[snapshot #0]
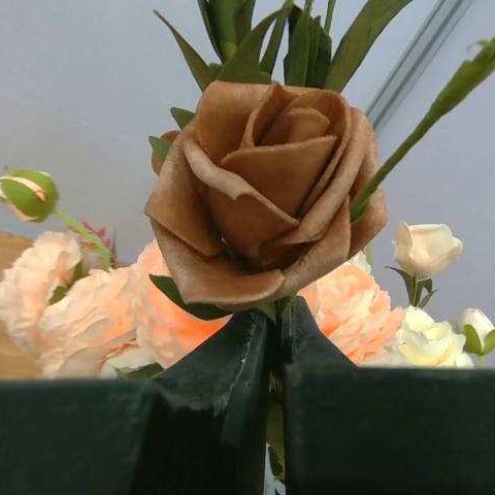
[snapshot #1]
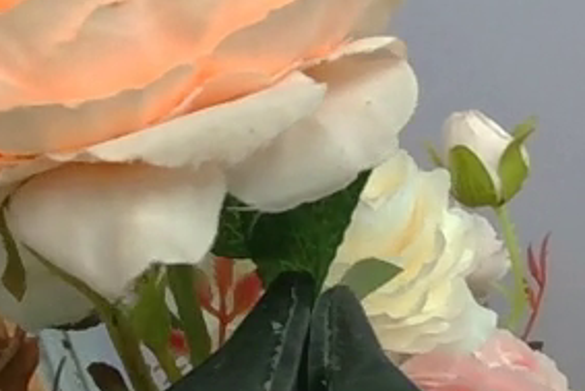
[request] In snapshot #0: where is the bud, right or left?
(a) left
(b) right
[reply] (a) left
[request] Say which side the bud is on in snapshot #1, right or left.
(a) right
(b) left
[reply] (a) right
